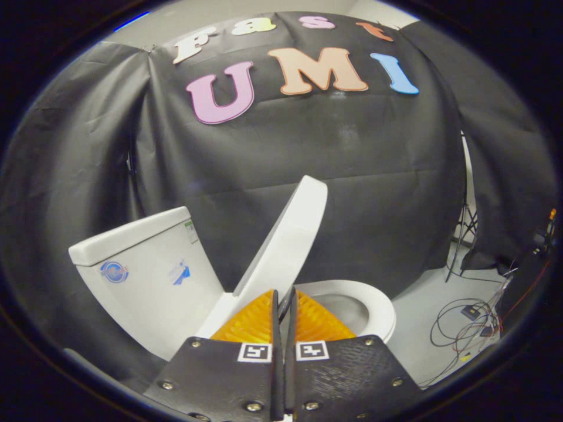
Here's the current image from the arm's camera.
Question: Note to self: check how much farther the bowl at (343, 307) is from the camera than the seat at (376, 304).
Answer: 7.8 centimeters.

Question: the camera and the tank at (150, 275) less than 10 centimeters apart? (Y/N)
Answer: N.

Question: the depth at pixel (153, 150)?
Answer: 65.0 centimeters.

Question: Need to know the nearer one: pixel (173, 335) or pixel (136, 122).
Answer: Pixel (173, 335).

Question: dist the tank at (150, 275) to the seat at (376, 304)?
Answer: 49.3 centimeters.

